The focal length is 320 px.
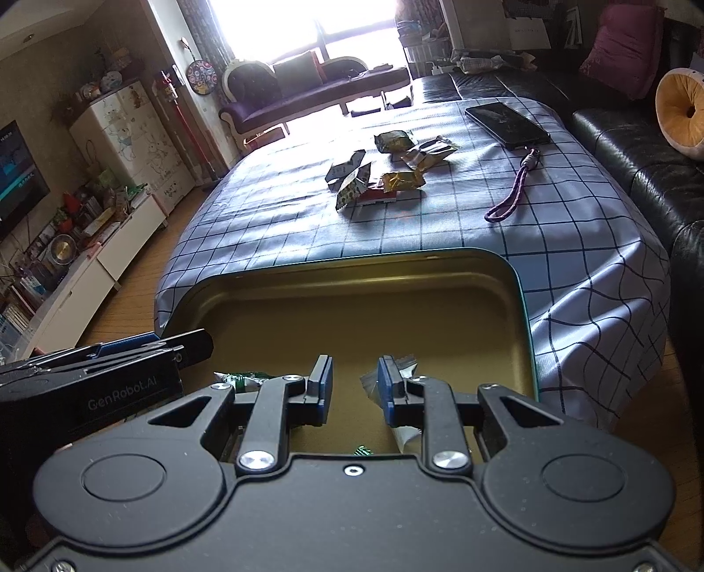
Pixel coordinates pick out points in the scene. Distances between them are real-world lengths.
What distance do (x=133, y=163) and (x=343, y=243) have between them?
2.629 metres

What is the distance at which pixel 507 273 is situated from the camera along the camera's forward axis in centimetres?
22.1

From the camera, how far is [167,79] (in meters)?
1.885

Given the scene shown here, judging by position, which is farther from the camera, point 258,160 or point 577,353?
point 258,160

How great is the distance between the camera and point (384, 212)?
0.372m

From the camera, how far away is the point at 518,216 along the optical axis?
303 millimetres

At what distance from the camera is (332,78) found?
253.7 centimetres

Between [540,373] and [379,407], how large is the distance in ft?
0.369

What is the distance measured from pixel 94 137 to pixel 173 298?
254.9 centimetres

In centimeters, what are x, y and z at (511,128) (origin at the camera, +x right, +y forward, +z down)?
(23.2, 40.9, -23.6)

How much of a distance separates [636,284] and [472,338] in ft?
0.602

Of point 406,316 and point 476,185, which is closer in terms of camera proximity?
point 406,316

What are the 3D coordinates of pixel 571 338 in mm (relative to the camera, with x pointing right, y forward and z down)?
(160, 204, 38)

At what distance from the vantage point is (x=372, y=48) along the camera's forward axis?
250.1 cm

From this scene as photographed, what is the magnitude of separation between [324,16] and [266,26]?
57.0 centimetres

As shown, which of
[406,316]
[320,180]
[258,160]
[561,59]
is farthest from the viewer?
[561,59]

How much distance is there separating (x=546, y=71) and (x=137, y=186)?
294.4 centimetres

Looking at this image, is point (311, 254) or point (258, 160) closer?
point (311, 254)

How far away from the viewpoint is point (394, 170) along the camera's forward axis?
43.4 cm

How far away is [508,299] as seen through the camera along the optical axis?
0.736ft

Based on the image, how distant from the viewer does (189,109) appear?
221.8 cm

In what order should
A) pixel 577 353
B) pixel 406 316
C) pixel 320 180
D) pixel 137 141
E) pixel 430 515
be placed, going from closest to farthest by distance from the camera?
pixel 430 515 < pixel 577 353 < pixel 406 316 < pixel 320 180 < pixel 137 141

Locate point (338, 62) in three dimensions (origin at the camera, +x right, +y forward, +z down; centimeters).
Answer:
(-15.8, 250.1, -204.8)
